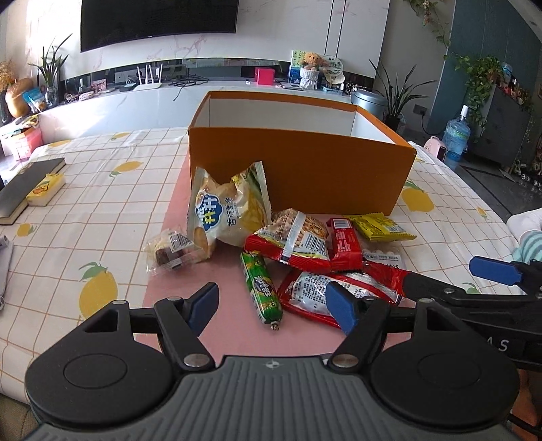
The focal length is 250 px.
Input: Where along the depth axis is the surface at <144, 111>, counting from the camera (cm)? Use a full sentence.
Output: The depth of the surface at <144, 111> is 146.2 cm.
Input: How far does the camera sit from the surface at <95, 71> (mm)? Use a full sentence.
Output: The range from the camera to the surface at <95, 71> is 1342 mm.
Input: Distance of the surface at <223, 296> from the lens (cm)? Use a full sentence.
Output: The surface at <223, 296> has a depth from the camera of 23.3 cm.
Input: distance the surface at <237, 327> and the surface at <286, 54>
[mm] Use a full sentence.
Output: The straight-line distance between the surface at <237, 327> and the surface at <286, 54> is 1952 mm.
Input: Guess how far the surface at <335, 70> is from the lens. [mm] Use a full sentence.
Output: Measured from the camera, the surface at <335, 70> is 1637 mm away.
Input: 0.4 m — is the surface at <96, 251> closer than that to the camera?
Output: Yes.
